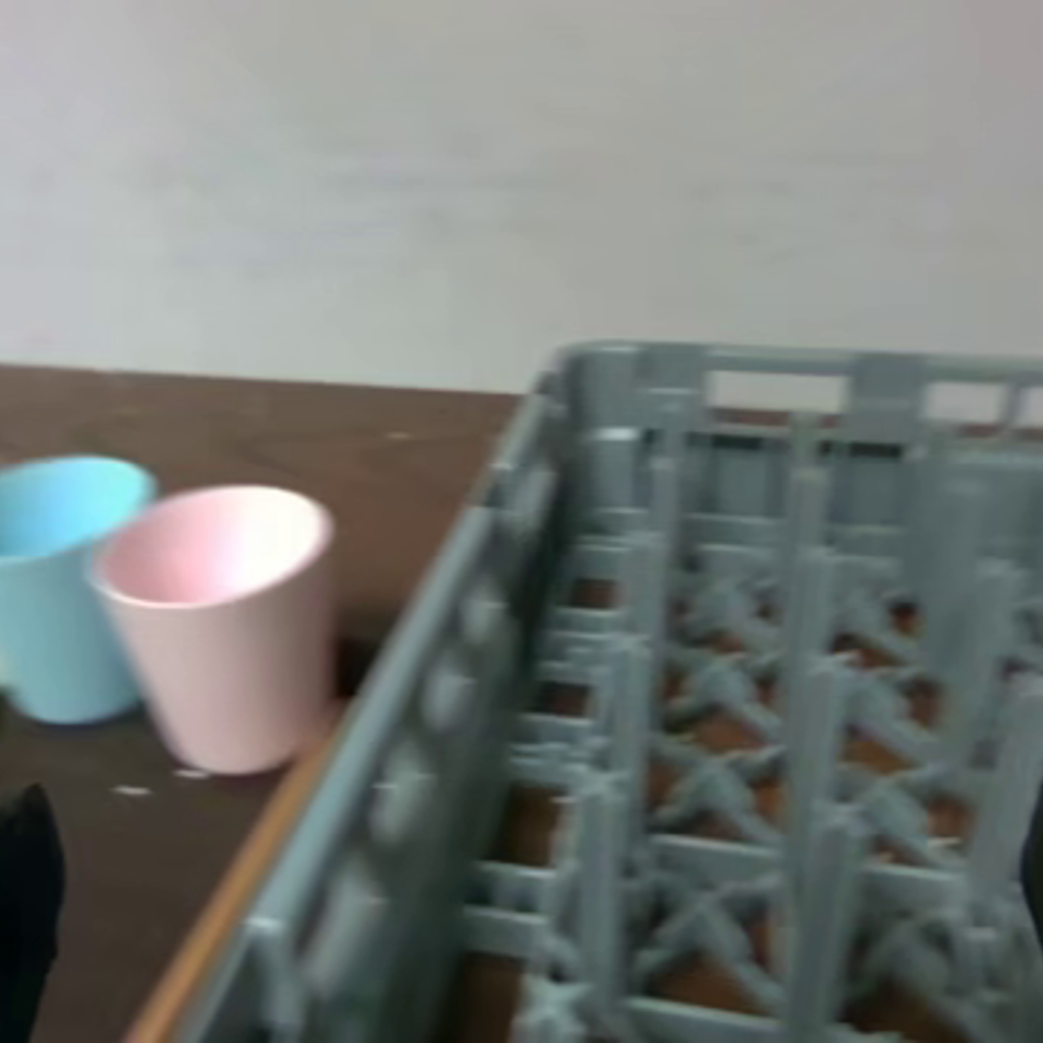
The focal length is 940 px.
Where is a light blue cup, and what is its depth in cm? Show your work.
Position in the image: (13, 531)
Endpoints: (34, 462), (34, 717)
Apparent size = 717 - 462 = 255 px
Actual size: about 9.8 cm
Depth = focal length * actual size / apparent size = 940 * 9.8 / 255 = 36.1 cm
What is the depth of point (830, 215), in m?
0.545
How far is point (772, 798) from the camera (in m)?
0.315
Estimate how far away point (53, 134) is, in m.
0.625
